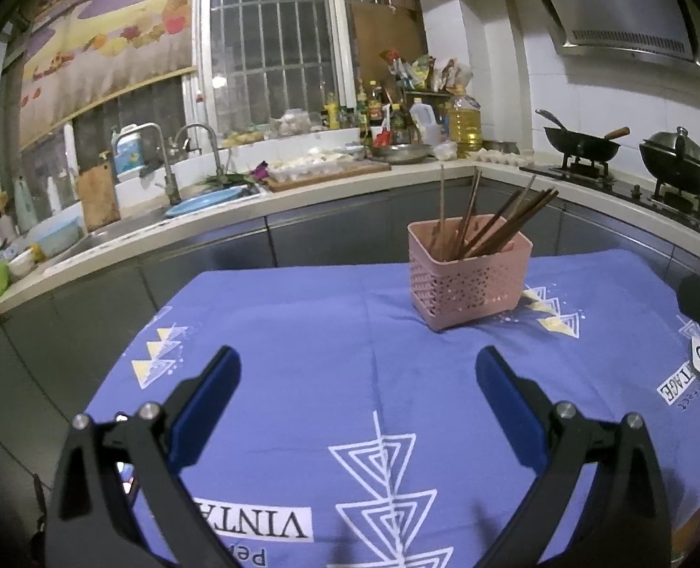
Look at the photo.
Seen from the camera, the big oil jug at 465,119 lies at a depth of 102.3 cm.
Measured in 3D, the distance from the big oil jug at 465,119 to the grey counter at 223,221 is 104.8 cm.
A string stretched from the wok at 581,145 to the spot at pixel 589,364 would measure 77.5 cm.
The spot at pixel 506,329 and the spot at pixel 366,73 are 139.5 cm apart.
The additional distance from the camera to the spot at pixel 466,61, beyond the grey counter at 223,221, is 31.3 cm.
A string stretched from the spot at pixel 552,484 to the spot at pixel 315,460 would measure 23.9 cm.
